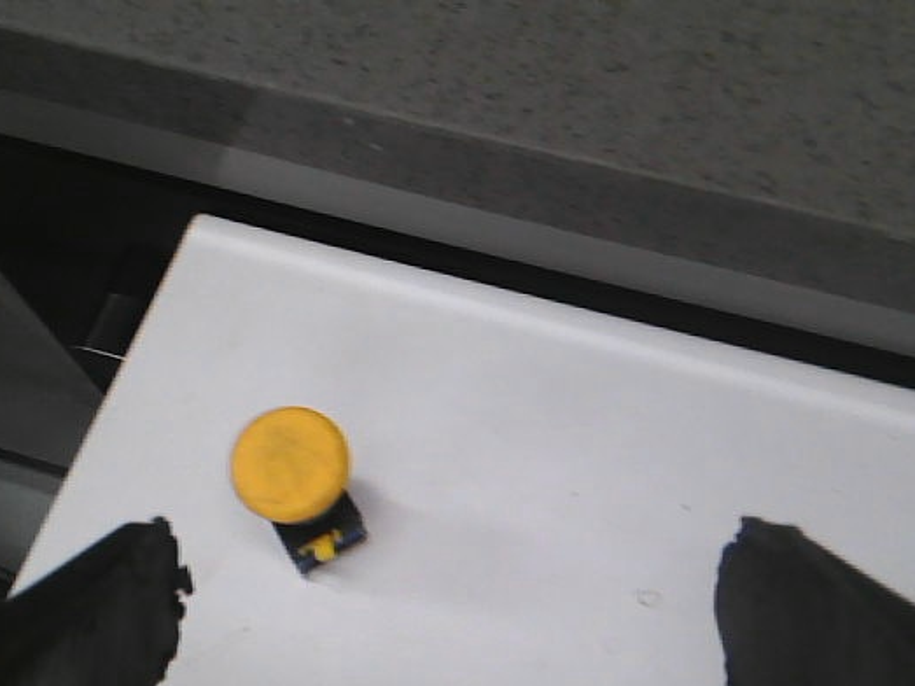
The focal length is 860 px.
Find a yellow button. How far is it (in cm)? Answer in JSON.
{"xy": [291, 454], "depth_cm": 27.1}
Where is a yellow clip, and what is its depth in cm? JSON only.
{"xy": [322, 550], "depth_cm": 29.6}
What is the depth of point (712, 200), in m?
0.296
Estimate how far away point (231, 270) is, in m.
0.389
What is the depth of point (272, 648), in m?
0.316
